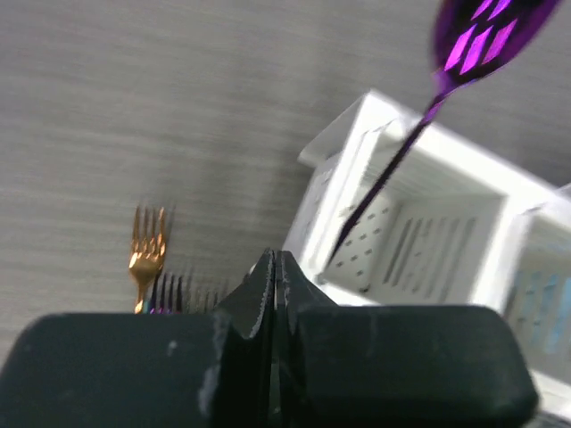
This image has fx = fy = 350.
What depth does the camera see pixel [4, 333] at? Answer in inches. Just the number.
9.4
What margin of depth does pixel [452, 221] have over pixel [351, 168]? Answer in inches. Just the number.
1.5
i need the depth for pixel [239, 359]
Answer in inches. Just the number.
1.8
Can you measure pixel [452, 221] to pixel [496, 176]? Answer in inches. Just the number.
1.3
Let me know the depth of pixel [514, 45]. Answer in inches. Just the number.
5.0
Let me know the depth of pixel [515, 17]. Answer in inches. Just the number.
4.9
